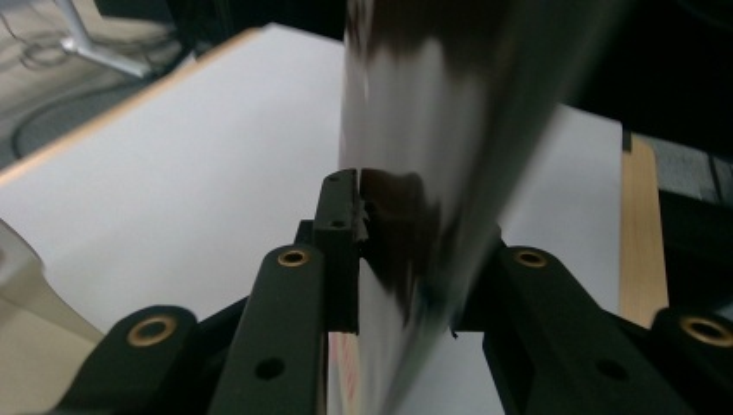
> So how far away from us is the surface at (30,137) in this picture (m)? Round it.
It's 1.33 metres away.
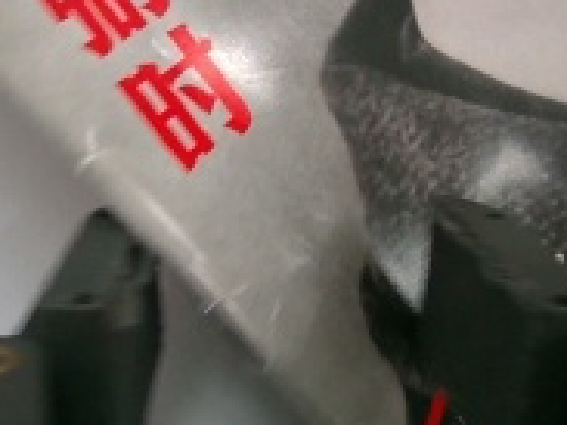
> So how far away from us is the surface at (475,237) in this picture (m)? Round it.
It's 0.09 metres away.
